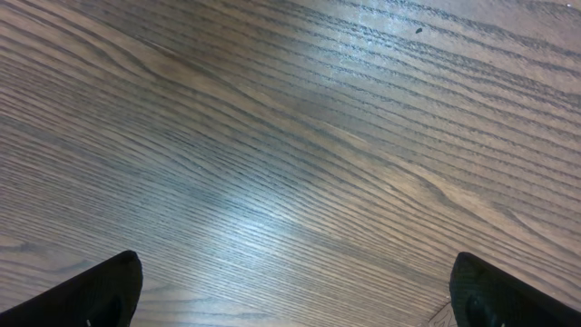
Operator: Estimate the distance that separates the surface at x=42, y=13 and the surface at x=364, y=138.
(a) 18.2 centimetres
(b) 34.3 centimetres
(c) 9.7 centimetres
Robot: (a) 18.2 centimetres
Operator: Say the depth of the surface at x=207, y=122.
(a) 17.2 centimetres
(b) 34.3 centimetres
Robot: (a) 17.2 centimetres
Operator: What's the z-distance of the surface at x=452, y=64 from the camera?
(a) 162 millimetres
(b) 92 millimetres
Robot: (a) 162 millimetres
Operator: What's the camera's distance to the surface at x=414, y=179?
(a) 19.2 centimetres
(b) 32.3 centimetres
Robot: (a) 19.2 centimetres
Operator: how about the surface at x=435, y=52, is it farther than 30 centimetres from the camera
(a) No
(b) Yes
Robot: (a) No
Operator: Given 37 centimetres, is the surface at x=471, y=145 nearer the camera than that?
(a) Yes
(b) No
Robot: (a) Yes
